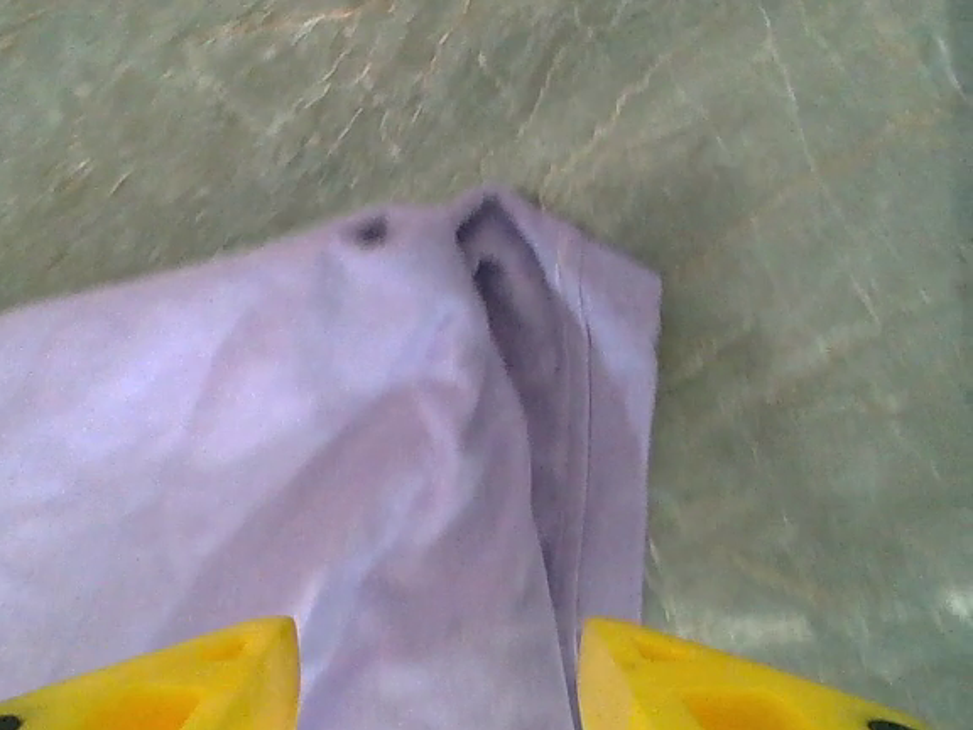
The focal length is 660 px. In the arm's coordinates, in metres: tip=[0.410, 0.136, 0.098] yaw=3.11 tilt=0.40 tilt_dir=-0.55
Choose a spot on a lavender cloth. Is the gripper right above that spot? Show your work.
Lavender cloth: pixel (279, 458)
Where the gripper would land: (542, 480)
Offset right in the picture ≈ -0.067 m
Offset up in the picture ≈ 0.001 m
Picture right, in the arm's axes = (cos(yaw), sin(yaw)) = (cos(3.11), sin(3.11)) = (-1.000, 0.032)
Picture up, in the arm's axes = (-sin(yaw), cos(yaw)) = (-0.032, -1.000)
Move = offset right × picture right + offset up × picture up = -0.067 × (-1.000, 0.032) + 0.001 × (-0.032, -1.000) = (0.067, -0.003) m
Target = tip + move = (0.410, 0.136) + (0.067, -0.003) = (0.477, 0.133) m
Length of the move = √(0.067² + (-0.003)²) = 0.067 m
Lined up (within 0.02 m)? 0.067 ≥ 0.02, so no
